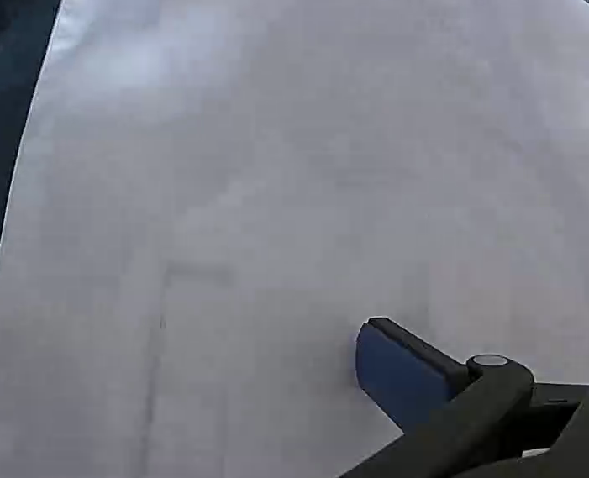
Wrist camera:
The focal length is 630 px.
Which sits in front relative to the camera, the spot at pixel <581, 13> or the spot at pixel <205, 151>? Answer in a sentence.

The spot at pixel <205, 151> is the nearer one.

Order the spot at pixel <340, 302> and the spot at pixel <534, 215> by distance to the camera: which is closest? Answer in a sentence.

It looks like the spot at pixel <340, 302> is nearer.

Compute the depth of the spot at pixel <463, 171> in camera coordinates. Tell me briefly.

Depth: 204 millimetres.

